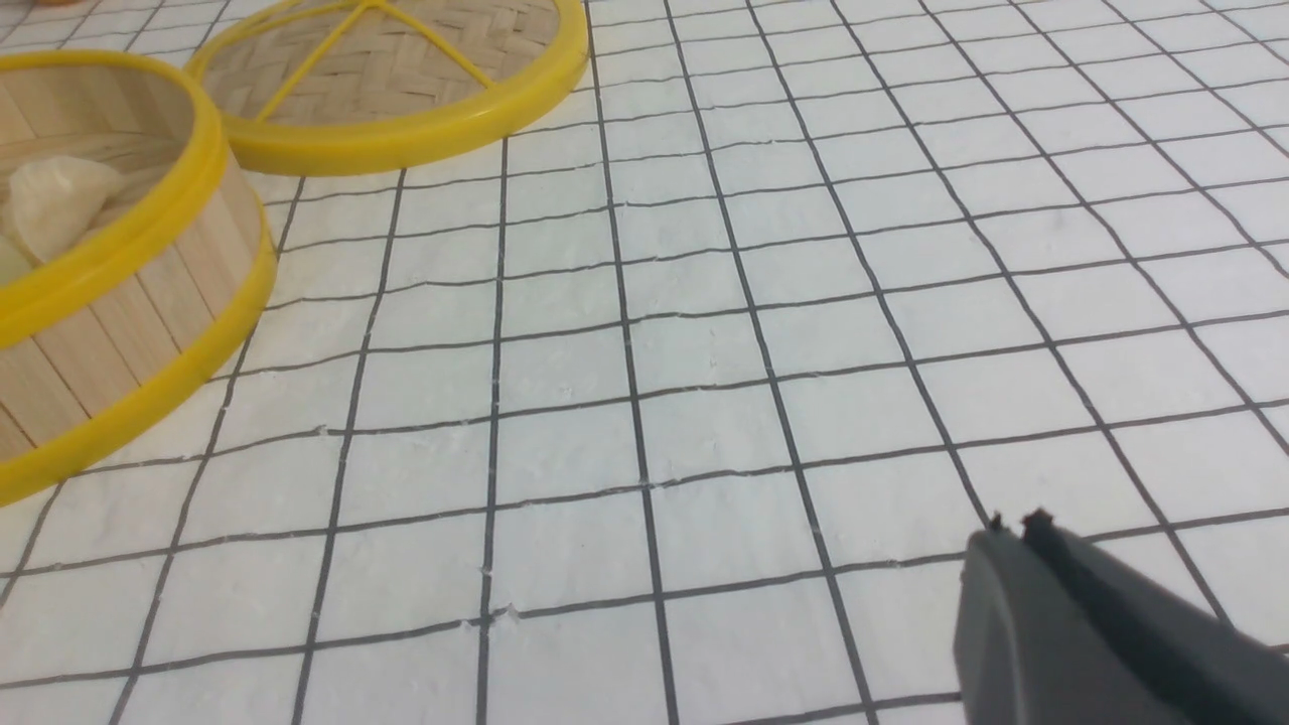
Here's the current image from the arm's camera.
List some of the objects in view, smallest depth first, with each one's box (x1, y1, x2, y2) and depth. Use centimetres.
yellow bamboo steamer basket: [0, 51, 276, 504], 29.8 cm
white dumpling: [0, 237, 32, 287], 33.5 cm
white dumpling: [0, 156, 125, 263], 35.0 cm
woven bamboo steamer lid: [187, 0, 587, 175], 45.4 cm

